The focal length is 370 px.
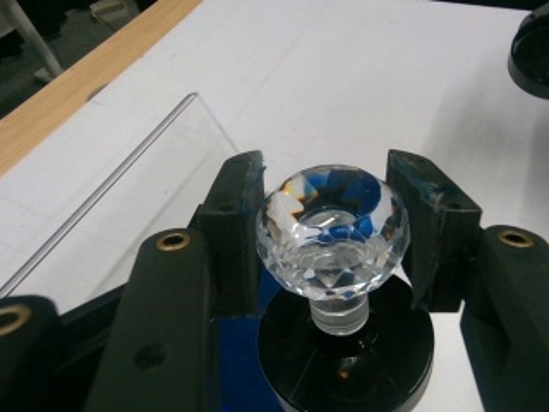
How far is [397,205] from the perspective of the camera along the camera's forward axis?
0.087 metres

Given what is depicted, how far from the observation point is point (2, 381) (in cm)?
5.1

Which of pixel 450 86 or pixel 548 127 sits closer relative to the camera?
pixel 548 127

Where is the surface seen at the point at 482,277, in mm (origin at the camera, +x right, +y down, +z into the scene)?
(43, 15, 72)

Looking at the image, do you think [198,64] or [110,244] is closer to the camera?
[110,244]

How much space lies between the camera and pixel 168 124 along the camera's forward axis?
19.9cm

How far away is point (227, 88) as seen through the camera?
1.185ft

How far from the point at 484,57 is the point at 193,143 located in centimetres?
29.9

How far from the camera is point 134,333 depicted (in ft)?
0.187

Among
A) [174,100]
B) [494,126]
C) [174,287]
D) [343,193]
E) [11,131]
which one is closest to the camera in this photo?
[174,287]

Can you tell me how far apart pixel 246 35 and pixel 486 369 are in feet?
1.366

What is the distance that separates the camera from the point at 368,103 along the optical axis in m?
0.325

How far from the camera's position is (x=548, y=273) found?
2.45 inches

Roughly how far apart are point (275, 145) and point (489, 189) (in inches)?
6.56

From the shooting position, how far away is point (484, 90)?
317 millimetres

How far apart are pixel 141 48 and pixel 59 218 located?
249mm

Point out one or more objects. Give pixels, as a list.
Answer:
- faceted clear crystal-knobbed stamp [331,225]

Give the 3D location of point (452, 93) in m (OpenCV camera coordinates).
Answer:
(0.159, -0.100, 0.319)
